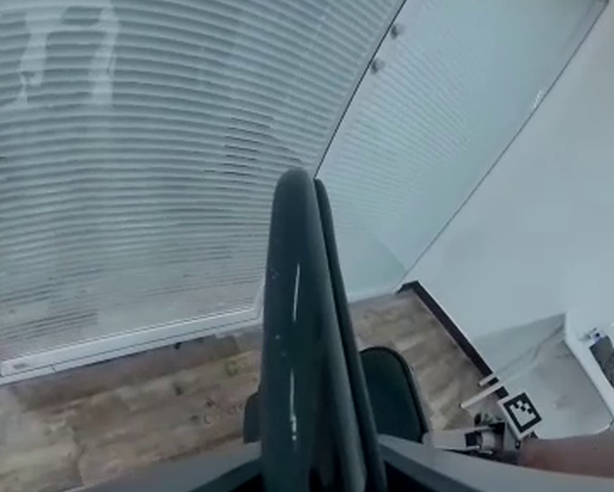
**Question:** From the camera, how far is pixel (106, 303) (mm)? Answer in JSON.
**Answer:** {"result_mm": 773}

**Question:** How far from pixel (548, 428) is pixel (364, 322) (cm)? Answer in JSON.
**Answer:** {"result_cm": 172.9}

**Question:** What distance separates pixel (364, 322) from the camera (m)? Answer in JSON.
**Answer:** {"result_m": 1.563}

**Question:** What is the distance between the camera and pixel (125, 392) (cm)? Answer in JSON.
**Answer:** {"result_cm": 78.1}

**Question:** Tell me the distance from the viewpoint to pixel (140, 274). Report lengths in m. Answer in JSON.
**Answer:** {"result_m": 0.795}

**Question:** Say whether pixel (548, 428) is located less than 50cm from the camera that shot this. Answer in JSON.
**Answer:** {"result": false}

